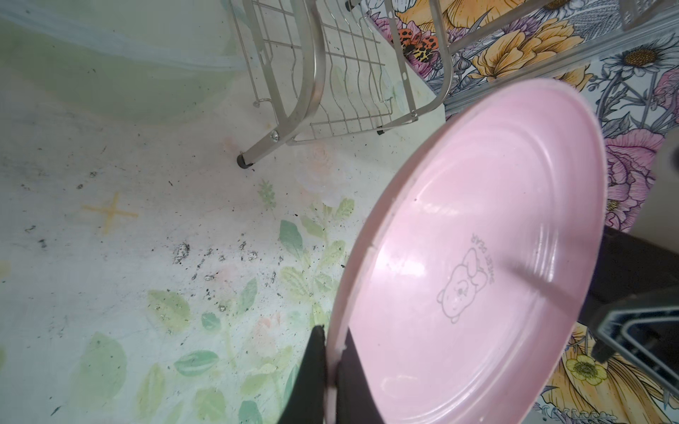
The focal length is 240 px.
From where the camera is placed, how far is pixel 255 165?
0.28m

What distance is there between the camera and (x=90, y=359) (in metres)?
0.17

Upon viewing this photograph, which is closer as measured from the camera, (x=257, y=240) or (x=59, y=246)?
(x=59, y=246)

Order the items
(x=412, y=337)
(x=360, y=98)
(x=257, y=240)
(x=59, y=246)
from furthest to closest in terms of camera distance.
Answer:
(x=360, y=98) → (x=257, y=240) → (x=59, y=246) → (x=412, y=337)

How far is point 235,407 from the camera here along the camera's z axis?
0.776ft

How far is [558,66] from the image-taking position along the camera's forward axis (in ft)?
2.17

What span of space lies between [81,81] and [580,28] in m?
0.95

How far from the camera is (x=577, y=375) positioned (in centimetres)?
58.5

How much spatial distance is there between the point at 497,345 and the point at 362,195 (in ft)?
0.95

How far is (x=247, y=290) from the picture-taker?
10.14 inches

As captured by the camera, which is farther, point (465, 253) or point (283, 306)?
point (283, 306)

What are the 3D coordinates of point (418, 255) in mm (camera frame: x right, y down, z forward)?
(42, 23, 114)

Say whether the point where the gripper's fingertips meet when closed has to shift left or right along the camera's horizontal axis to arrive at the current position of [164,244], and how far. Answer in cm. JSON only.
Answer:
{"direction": "left", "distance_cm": 14.6}

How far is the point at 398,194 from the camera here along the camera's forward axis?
7.2cm

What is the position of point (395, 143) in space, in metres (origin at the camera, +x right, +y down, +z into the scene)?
(0.142, -0.127, 0.532)

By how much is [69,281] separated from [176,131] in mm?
136

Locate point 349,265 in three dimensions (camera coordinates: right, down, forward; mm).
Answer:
(6, 18, 75)

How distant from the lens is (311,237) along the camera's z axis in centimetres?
33.0

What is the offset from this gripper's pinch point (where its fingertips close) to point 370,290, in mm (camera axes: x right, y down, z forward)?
(17, -16, 8)

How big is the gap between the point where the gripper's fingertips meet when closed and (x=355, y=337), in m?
0.01

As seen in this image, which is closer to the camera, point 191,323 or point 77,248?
point 77,248

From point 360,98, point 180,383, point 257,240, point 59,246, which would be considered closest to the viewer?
point 59,246

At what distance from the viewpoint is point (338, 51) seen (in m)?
0.42

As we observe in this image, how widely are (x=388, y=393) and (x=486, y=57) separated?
83.5 cm

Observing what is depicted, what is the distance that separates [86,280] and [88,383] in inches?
2.69

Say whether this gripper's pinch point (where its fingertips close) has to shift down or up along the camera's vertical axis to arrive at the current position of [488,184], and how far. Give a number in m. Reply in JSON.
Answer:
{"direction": "up", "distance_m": 0.060}

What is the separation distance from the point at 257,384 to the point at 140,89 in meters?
0.29
